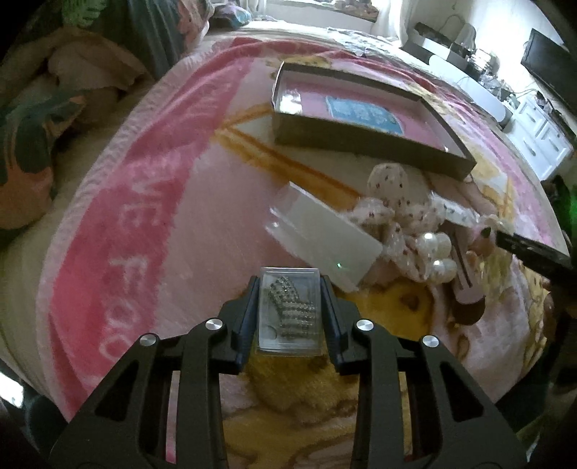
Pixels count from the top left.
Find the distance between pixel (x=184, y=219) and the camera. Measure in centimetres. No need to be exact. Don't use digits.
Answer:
seventeen centimetres
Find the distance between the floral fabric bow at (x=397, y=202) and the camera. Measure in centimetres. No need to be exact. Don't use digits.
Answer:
eighteen centimetres
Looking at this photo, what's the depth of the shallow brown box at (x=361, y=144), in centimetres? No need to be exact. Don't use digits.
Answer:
twenty-three centimetres
